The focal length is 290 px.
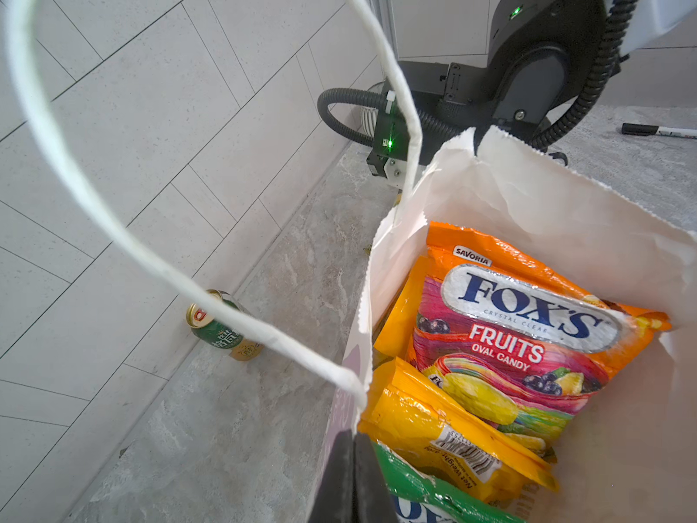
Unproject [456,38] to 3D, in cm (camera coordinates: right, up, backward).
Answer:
(23.0, 44.4, -64.9)

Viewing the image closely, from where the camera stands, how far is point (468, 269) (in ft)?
0.660

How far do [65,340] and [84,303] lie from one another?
0.167ft

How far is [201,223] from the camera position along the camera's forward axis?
492mm

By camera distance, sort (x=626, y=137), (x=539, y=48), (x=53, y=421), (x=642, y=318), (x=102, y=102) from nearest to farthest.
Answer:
(x=642, y=318), (x=539, y=48), (x=102, y=102), (x=53, y=421), (x=626, y=137)

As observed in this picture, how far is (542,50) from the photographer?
19.3cm

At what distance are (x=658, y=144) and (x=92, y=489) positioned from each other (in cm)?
98.1

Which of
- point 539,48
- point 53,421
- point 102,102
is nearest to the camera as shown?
point 539,48

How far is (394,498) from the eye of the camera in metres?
0.204

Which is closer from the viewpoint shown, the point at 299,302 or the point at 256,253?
the point at 299,302

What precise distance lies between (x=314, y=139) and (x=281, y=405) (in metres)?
0.495

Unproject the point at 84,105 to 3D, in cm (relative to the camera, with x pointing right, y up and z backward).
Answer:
(-30.5, 16.9, -34.5)

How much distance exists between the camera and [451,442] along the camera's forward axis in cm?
20.6

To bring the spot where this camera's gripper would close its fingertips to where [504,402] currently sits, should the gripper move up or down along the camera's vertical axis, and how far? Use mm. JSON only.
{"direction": "down", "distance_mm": 42}

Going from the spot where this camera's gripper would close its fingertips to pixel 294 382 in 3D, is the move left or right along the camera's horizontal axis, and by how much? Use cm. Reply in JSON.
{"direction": "left", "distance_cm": 7.7}

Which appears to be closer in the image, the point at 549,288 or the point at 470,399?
the point at 549,288

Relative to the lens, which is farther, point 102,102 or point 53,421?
point 53,421

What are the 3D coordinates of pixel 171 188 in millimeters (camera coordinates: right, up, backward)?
(-266, 102, -442)

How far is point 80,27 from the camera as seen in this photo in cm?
32.8

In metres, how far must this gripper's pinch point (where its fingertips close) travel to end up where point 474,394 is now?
0.163

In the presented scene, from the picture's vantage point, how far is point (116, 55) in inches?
14.06

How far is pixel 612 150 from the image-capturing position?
465 millimetres

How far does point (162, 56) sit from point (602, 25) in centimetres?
46.1

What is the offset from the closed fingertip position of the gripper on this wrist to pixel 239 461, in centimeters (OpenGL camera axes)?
(-14.5, -19.5, -28.7)

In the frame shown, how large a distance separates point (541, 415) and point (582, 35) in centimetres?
23.5

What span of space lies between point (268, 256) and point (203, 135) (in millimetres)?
221

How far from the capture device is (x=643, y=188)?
0.417 metres
